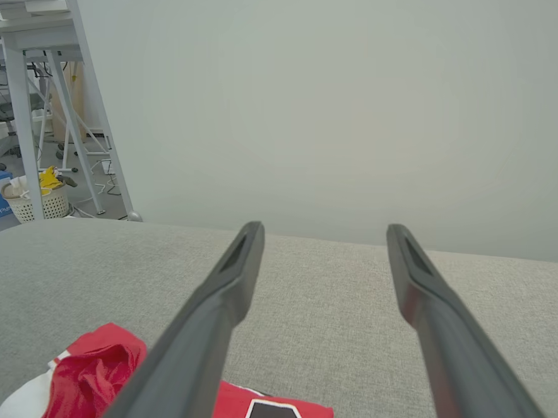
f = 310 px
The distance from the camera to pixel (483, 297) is 326 millimetres.
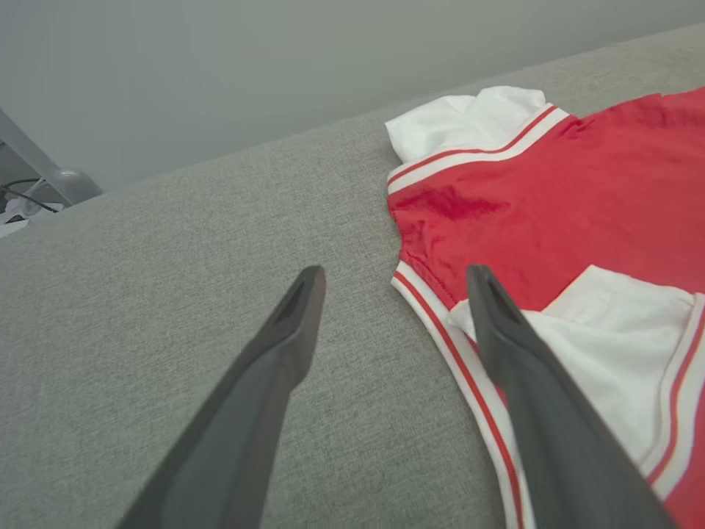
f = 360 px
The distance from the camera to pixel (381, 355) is 187 millimetres.
